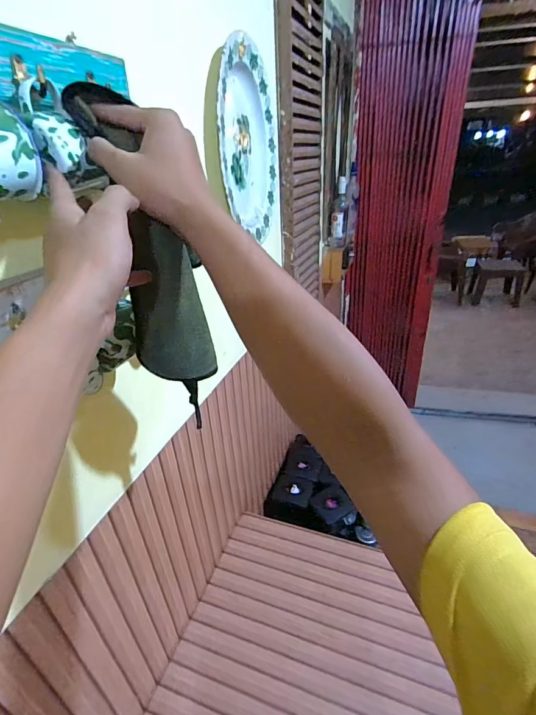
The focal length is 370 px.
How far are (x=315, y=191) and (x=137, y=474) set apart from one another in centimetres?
111.9

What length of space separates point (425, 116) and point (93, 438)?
215.9 cm

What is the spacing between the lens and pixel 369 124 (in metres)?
1.914

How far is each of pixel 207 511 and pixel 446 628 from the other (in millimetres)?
750

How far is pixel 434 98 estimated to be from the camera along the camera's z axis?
183.9 centimetres

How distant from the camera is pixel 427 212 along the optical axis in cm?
202.2

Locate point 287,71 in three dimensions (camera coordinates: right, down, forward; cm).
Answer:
(4.8, -71.8, 93.7)

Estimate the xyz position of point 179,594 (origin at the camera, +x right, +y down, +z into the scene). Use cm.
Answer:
(-19.1, 51.0, 80.2)

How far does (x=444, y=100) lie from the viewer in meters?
1.831

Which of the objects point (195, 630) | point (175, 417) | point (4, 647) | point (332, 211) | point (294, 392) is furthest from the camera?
point (332, 211)

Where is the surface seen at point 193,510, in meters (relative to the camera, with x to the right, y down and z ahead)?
(-0.164, 0.336, 0.822)

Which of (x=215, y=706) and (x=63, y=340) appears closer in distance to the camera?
(x=63, y=340)

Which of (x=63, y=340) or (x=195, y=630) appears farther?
(x=195, y=630)

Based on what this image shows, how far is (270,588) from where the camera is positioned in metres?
0.906

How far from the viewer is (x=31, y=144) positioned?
12.00 inches

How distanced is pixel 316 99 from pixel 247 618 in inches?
56.74

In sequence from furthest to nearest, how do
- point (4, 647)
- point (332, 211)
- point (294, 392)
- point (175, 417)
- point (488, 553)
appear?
point (332, 211) → point (175, 417) → point (4, 647) → point (294, 392) → point (488, 553)

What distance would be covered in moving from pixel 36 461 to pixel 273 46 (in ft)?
3.609

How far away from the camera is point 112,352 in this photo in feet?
1.417

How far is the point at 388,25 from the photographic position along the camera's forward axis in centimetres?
175.2

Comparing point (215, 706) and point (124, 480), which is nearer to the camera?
point (124, 480)

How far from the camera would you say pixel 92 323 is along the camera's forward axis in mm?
252

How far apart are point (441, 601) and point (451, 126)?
88.42 inches
